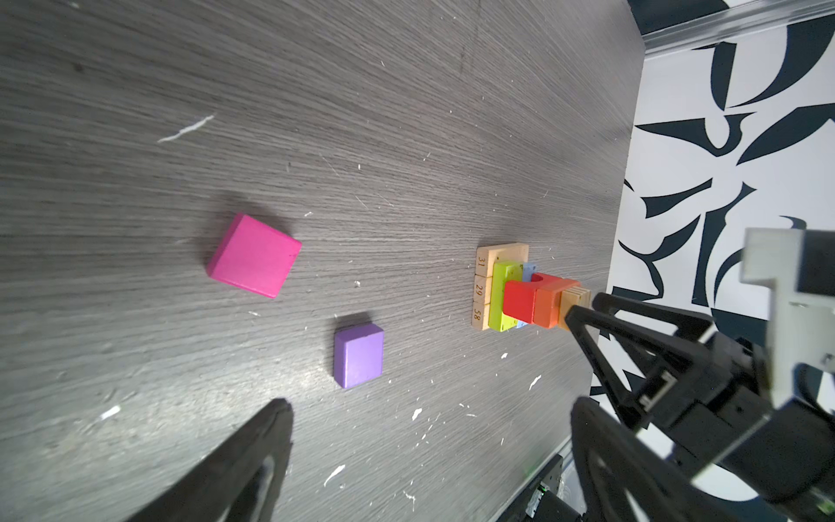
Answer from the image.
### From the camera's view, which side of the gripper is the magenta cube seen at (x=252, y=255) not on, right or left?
right

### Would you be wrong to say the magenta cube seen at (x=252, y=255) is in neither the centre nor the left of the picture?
yes

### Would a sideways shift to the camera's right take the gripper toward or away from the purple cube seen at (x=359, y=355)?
away from

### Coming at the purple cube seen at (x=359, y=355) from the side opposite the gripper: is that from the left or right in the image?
left

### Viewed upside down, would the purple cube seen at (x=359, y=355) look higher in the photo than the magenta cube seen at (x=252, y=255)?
yes

